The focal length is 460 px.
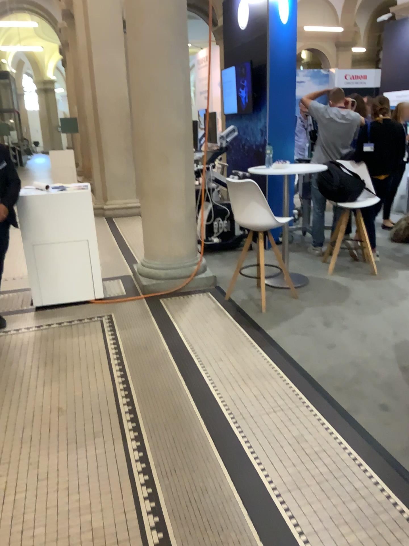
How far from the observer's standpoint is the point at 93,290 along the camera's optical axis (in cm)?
411

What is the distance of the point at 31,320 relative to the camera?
12.6 feet

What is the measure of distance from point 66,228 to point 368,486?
3002mm

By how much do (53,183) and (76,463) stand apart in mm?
2790

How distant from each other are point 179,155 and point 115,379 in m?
2.17

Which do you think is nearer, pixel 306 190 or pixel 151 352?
pixel 151 352

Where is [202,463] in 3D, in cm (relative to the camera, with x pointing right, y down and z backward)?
(-1, 88, -209)

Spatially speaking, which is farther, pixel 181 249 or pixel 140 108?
pixel 181 249

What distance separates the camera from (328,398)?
8.34 feet

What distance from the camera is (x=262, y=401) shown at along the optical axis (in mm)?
2559

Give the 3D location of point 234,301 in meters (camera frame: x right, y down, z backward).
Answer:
(0.26, 0.26, -4.05)

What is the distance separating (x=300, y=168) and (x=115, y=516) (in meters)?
3.09

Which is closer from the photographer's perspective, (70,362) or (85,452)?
(85,452)

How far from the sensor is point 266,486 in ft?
6.39

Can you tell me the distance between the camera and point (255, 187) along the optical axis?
3.62m

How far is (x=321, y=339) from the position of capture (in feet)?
10.7

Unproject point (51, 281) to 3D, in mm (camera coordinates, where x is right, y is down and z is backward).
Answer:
(-1342, 88, -3975)

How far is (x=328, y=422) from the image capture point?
234 centimetres

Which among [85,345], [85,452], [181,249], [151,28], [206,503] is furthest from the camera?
[181,249]

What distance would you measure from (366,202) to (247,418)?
278cm

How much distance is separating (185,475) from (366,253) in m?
3.30

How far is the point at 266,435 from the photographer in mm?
2271

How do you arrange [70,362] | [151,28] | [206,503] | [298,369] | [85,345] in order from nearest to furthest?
[206,503] → [298,369] → [70,362] → [85,345] → [151,28]
